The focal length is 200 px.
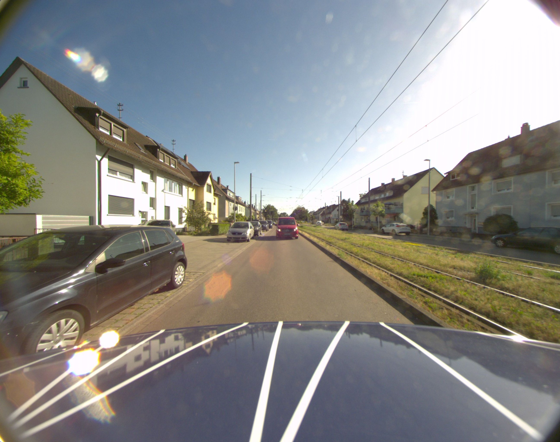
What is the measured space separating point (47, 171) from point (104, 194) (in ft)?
11.1

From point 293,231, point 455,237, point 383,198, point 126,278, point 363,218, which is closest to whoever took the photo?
point 126,278

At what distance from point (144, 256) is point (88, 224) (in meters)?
13.0

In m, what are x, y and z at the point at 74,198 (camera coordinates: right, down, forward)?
(-13.20, -1.55, 12.55)

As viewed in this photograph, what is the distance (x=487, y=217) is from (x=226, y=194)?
41175mm

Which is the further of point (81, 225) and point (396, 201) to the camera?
point (396, 201)

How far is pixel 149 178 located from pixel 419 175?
45.4 meters

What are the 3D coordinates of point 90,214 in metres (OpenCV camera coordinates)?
(-12.15, -0.54, 12.56)

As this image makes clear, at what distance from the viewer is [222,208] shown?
42072 mm

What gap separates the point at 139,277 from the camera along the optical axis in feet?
10.9

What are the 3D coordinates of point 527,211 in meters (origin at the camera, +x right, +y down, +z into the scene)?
(22.94, -1.08, 18.33)

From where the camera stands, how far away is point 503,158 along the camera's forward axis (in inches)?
823

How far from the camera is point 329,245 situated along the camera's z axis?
1241cm

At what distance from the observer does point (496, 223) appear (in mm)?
17722

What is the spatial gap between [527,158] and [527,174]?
2.29 metres

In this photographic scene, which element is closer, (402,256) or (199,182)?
(402,256)

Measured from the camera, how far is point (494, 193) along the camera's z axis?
838 inches

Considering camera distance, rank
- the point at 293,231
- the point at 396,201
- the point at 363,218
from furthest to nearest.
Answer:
the point at 363,218
the point at 396,201
the point at 293,231

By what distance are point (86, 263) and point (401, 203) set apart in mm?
44304

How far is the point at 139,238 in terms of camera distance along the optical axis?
3.64 metres

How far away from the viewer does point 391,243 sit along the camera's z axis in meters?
13.2

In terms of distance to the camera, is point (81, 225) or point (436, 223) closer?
point (81, 225)

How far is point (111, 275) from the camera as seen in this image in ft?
8.62
